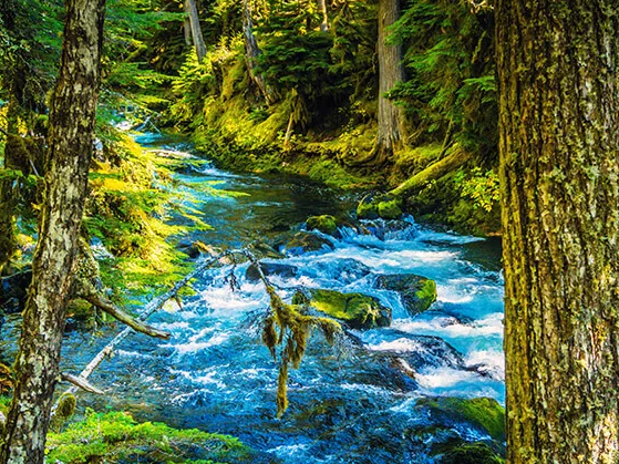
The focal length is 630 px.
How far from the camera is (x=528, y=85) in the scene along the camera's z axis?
8.74ft

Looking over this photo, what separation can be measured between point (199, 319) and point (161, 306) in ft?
21.1

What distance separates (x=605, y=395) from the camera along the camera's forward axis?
2665 mm

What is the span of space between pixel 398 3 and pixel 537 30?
1612 cm

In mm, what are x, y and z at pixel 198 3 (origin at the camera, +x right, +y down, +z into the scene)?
(-5766, -11888, 33192)

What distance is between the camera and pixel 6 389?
5.27m

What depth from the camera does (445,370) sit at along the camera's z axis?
340 inches

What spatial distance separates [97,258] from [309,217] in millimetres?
9989

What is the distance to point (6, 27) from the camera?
411 cm

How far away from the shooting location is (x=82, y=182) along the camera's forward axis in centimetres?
269

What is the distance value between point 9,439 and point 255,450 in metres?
4.43

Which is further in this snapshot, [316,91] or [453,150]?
[316,91]

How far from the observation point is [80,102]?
2622 mm

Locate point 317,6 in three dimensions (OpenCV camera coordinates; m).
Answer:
(0.27, -7.72, 21.66)

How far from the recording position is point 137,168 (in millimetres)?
6708

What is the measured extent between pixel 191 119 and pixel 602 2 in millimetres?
29003

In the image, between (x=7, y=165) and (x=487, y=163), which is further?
(x=487, y=163)

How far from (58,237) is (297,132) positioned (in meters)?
20.4

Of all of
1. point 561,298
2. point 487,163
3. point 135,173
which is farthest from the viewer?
point 487,163

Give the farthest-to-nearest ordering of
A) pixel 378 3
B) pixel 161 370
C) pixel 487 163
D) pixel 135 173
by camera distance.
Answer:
pixel 378 3
pixel 487 163
pixel 161 370
pixel 135 173

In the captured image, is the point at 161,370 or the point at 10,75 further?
the point at 161,370

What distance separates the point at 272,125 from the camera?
2374 cm

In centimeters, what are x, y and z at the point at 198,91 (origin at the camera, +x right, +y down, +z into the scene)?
(-529, -672, 3033)
